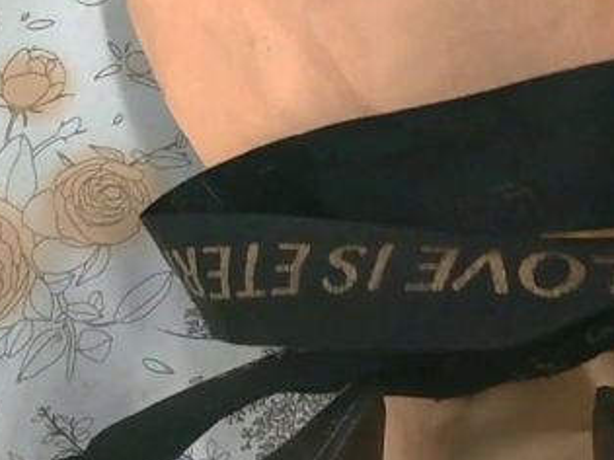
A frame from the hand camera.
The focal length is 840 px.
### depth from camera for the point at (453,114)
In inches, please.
The depth is 5.4 in.

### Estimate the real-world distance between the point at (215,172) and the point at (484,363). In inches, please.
It's about 2.5 in.

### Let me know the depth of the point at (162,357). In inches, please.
Estimated at 10.1 in.

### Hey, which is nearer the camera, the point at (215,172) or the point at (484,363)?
Closer: the point at (484,363)

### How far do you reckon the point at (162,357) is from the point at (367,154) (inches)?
It comes to 5.1 in.

